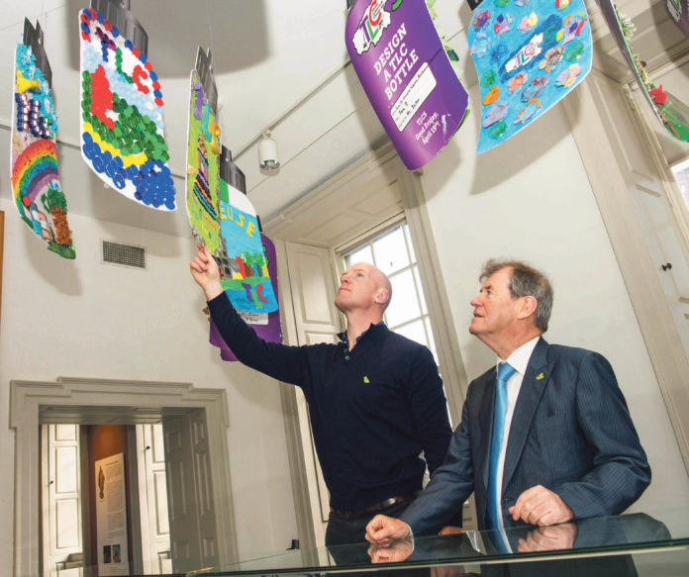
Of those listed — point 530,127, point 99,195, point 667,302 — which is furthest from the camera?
point 99,195

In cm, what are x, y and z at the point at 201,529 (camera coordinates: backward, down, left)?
(-501, 192, 114)

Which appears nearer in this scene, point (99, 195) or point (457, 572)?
point (457, 572)

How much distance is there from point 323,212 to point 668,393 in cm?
308

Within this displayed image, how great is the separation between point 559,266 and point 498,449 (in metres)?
1.94

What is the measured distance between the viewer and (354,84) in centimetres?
396

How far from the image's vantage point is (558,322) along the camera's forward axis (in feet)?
11.1

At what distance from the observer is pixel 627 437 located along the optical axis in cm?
151

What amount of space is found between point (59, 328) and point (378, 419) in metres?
3.14

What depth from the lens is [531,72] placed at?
207 centimetres

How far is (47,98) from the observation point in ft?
7.36

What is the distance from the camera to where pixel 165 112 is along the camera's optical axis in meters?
4.09

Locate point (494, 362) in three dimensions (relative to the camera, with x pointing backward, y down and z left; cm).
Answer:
(-362, 43, -86)

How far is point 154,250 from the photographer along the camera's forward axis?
532cm

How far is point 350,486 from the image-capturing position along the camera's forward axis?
2.15 metres

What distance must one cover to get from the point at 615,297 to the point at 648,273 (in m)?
0.21

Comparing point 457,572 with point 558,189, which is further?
point 558,189

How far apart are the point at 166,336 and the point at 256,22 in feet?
8.68

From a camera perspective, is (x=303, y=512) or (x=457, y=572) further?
(x=303, y=512)

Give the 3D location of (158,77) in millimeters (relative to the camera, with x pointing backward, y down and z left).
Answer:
(-3648, -1219, 1073)

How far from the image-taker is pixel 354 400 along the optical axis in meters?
2.26

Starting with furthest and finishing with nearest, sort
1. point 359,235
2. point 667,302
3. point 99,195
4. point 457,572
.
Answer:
point 359,235 > point 99,195 > point 667,302 > point 457,572

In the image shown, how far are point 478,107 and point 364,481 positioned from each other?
8.75 feet
